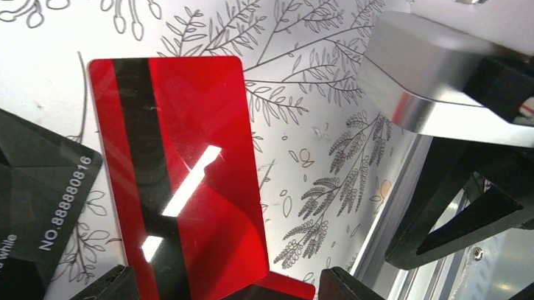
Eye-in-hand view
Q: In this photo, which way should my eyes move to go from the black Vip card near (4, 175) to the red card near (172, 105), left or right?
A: right
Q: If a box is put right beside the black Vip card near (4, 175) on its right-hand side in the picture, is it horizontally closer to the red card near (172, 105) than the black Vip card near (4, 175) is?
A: yes
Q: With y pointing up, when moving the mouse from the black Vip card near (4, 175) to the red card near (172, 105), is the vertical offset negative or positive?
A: positive
